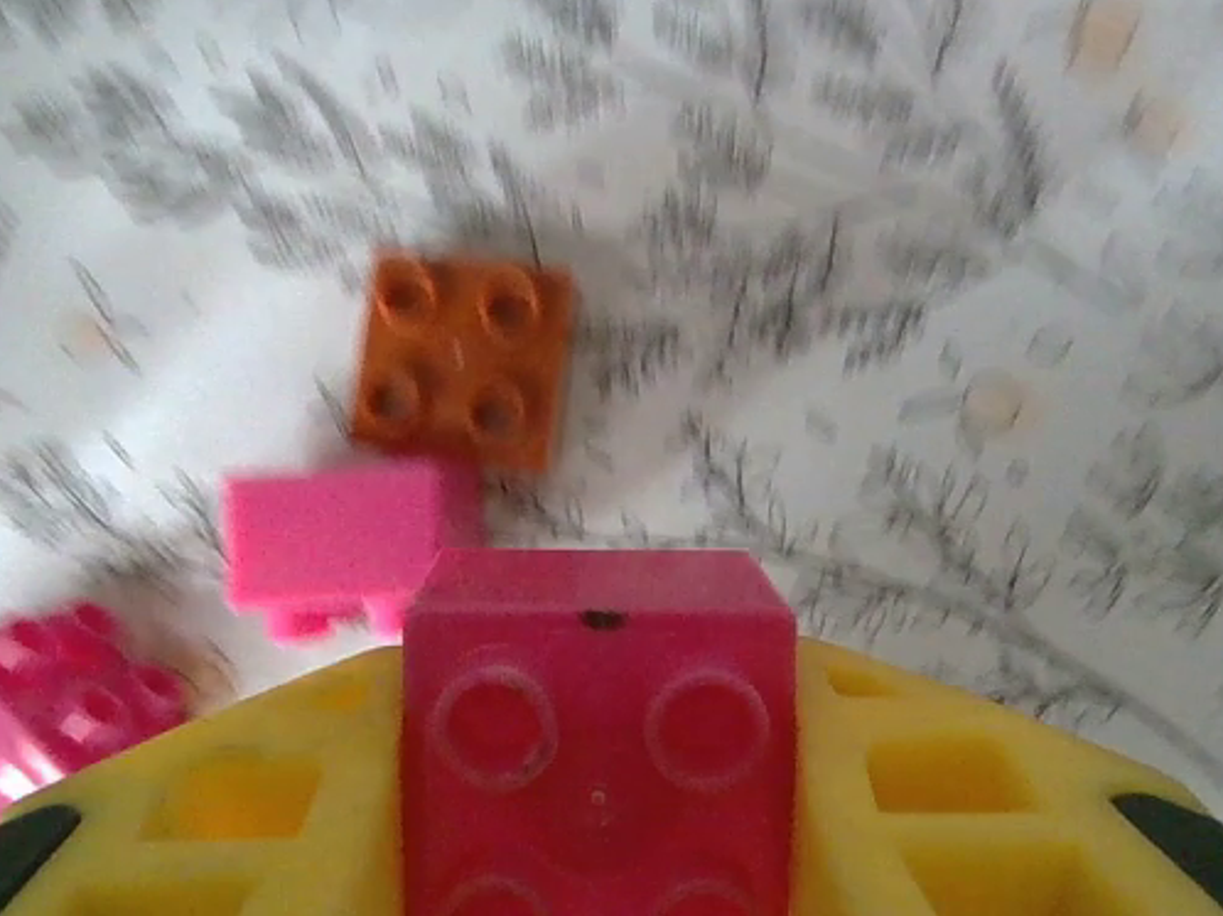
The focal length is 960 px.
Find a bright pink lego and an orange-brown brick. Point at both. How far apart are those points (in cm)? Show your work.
Bright pink lego: pixel (602, 698), depth ≈ 7.0 cm
Orange-brown brick: pixel (465, 337), depth ≈ 14.7 cm
Offset across the image ≈ 3.2 cm
Depth offset = 14.7 - 7.0 = 7.7 cm
Distance = sqrt(offset across the image^2 + depth offset^2) = sqrt(3.2^2 + 7.7^2) = 8.3 cm
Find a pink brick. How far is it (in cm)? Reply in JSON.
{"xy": [23, 701], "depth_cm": 13.8}
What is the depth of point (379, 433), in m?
0.146
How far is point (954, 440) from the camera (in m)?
0.158
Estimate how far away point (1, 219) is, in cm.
18.0
